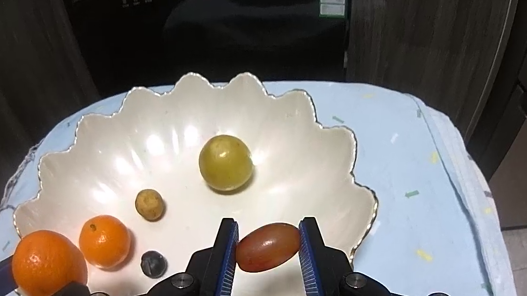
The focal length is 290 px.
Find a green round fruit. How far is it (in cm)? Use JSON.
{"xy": [225, 164], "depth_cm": 23.2}
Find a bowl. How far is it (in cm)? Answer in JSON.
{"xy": [150, 143], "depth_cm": 28.2}
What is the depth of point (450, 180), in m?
0.239
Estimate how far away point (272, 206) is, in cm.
24.0
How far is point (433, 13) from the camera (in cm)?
39.9
